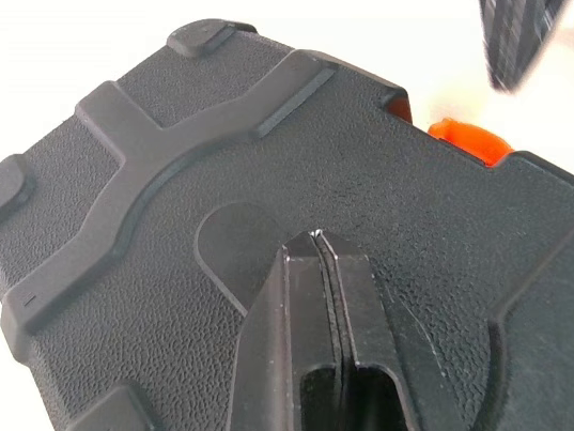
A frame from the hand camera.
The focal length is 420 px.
(1) How far does the textured lid near [155, 182] lie from the point of view of this shot?
Solution: Around 14.3 cm
(2) Say how far pixel [115, 406] is from the textured lid near [155, 182].
Solution: Around 7.2 cm
(3) Straight-line distance, pixel [284, 262] to pixel [165, 145]?
Solution: Around 8.5 cm
